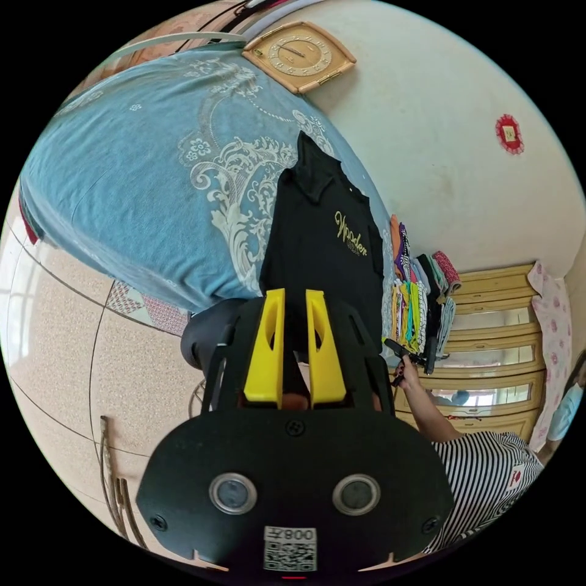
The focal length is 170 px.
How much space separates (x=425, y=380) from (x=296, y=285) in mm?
2666

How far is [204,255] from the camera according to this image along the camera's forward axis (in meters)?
0.279

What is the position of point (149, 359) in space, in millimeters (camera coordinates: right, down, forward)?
(-787, 336, 699)

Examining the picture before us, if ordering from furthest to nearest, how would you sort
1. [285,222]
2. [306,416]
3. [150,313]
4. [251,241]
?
[150,313]
[285,222]
[251,241]
[306,416]

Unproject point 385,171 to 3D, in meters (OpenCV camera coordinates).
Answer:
(0.781, -1.076, 1.098)

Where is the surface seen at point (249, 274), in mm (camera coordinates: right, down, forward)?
(-90, -47, 341)

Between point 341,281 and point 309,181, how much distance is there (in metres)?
0.389

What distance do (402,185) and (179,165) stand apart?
170.5 centimetres

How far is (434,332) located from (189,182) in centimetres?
203.6

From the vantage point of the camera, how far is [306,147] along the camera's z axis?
0.552 m

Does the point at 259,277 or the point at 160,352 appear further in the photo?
the point at 160,352

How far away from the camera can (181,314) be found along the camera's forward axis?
0.856m

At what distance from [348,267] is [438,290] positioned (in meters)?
1.727

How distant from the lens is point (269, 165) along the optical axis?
1.387ft

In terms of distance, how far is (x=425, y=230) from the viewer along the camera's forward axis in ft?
4.994

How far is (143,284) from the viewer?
30.4 centimetres

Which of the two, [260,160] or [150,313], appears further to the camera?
[150,313]

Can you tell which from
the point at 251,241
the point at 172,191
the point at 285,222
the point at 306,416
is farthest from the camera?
the point at 285,222

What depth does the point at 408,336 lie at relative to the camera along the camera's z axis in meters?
1.043

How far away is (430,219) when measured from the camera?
137.1 centimetres

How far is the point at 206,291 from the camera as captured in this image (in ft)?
1.084

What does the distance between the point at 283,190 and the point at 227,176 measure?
0.586ft

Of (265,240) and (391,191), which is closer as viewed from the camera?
(265,240)
